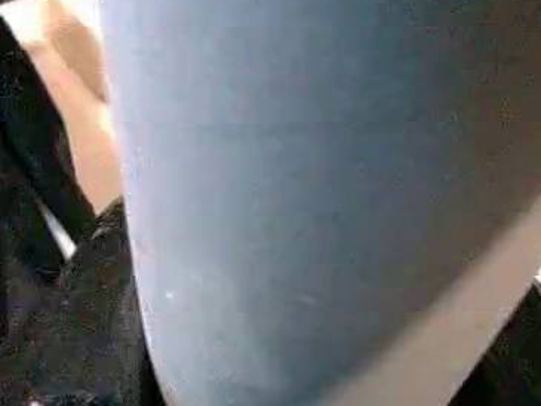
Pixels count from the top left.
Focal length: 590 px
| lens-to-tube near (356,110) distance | 5 cm |
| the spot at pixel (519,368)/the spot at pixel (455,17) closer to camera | the spot at pixel (455,17) |
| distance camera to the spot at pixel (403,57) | 4 cm |
